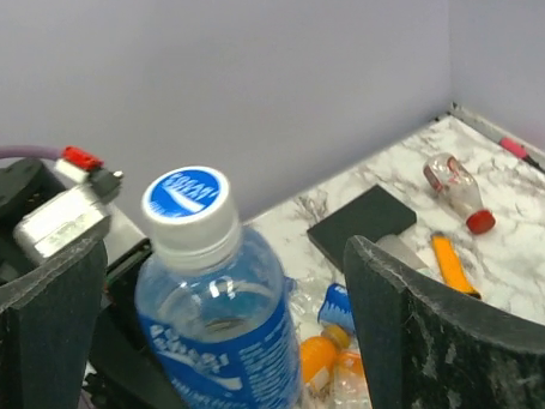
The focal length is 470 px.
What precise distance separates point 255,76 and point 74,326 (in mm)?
718

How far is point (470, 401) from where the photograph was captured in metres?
0.069

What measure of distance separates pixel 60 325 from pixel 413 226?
760mm

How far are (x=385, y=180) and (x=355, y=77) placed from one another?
0.202 m

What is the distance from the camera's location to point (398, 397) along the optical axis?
3.96 inches

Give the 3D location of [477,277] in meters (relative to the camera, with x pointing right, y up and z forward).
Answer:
(0.304, -0.108, 0.720)

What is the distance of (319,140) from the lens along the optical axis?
933mm

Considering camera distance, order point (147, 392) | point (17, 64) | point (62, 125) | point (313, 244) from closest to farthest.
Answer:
point (147, 392)
point (17, 64)
point (62, 125)
point (313, 244)

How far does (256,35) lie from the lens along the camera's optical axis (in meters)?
0.749

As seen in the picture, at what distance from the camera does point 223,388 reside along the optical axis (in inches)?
7.02

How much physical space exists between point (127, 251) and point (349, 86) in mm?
705

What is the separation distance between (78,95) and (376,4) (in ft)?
1.716

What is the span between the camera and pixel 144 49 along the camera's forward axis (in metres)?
0.685

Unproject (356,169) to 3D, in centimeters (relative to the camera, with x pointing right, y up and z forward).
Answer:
(16.5, 7.0, 94.2)

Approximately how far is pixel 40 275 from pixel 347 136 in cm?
89.1

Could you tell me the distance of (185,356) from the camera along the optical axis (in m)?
0.173

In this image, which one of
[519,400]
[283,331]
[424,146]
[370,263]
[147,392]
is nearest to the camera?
[519,400]

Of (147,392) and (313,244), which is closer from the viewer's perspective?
(147,392)

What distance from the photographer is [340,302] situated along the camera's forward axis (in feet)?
2.282

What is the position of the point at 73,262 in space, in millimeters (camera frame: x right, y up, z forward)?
(-51, -15, 118)

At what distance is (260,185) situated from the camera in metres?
0.937

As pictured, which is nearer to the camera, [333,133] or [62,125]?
[62,125]

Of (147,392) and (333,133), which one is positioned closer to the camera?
(147,392)
